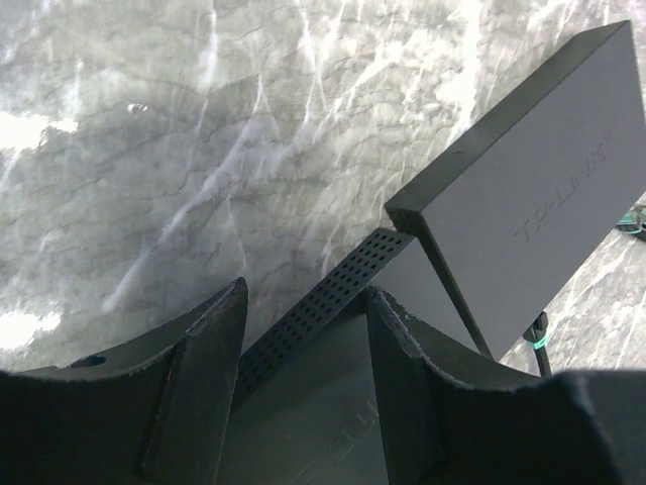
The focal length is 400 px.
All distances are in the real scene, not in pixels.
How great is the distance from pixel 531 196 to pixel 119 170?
176 mm

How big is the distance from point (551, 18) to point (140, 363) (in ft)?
0.812

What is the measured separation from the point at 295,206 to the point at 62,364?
0.320 ft

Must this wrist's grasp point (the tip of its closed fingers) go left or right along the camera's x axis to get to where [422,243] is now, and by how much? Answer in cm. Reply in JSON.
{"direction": "right", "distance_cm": 4.9}

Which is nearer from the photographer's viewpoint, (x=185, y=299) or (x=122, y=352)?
(x=122, y=352)

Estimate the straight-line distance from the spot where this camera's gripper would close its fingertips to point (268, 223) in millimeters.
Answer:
30

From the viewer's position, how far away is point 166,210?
136mm

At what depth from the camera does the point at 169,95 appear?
0.424 ft

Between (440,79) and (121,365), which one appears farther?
(440,79)

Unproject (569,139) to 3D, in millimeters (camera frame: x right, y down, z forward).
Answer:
(123, -52, 193)

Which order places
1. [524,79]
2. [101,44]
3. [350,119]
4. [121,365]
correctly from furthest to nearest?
1. [524,79]
2. [350,119]
3. [101,44]
4. [121,365]

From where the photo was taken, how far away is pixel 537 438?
0.129 ft

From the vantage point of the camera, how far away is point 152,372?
70 millimetres

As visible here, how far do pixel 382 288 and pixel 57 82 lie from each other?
127 millimetres

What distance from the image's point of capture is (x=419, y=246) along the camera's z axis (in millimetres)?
161

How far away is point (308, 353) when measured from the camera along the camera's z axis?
14.6cm

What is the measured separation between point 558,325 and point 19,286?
0.295 metres

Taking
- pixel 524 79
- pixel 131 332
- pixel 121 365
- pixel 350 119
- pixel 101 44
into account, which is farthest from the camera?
pixel 524 79

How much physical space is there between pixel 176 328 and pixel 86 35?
0.299 ft

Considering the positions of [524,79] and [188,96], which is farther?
[524,79]

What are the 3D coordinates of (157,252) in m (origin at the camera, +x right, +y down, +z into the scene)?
(-0.057, 0.002, 0.137)

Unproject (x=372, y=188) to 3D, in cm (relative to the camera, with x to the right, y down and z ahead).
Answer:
(2.2, -2.5, 17.3)

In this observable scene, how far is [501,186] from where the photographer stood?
0.177 m

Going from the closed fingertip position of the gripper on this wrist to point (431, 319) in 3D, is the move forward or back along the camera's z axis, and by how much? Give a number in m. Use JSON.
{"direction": "forward", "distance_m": 0.022}

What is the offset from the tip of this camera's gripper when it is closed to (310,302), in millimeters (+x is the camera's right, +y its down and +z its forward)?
(1, 6, 13)

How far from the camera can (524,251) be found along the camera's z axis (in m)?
0.193

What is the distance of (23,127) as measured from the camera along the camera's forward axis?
113 millimetres
